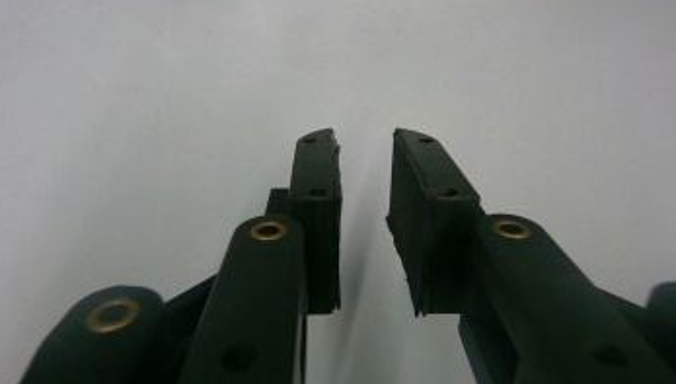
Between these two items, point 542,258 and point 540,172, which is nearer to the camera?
point 542,258

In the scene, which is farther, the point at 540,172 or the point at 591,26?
the point at 591,26

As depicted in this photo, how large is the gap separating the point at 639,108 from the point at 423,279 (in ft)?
0.498

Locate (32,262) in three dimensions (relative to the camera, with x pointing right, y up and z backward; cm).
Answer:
(-8.5, -1.9, -11.7)

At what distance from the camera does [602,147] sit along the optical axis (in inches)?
6.56

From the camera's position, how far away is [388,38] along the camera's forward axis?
0.171 metres

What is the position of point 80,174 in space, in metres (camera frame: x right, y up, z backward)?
(-0.079, 0.005, -0.129)

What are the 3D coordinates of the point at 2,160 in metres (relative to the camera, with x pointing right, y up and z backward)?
(-0.102, 0.010, -0.128)

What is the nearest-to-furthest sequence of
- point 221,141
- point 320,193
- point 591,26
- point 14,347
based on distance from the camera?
point 320,193 → point 14,347 → point 221,141 → point 591,26

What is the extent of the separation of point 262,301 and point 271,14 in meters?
0.138

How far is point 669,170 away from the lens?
166 mm

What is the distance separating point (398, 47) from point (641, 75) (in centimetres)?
10.9

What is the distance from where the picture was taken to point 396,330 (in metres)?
0.125

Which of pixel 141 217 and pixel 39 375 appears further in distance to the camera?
pixel 141 217

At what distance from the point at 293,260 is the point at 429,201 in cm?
2.8

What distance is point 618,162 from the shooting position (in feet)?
0.541

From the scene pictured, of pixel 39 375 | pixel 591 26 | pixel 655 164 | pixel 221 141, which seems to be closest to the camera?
pixel 39 375

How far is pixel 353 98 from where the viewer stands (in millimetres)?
159

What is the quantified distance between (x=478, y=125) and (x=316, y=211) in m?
0.103

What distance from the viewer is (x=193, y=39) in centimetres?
15.8

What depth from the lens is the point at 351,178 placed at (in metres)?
0.145

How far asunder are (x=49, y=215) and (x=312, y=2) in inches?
4.83

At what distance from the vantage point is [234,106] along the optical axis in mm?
149
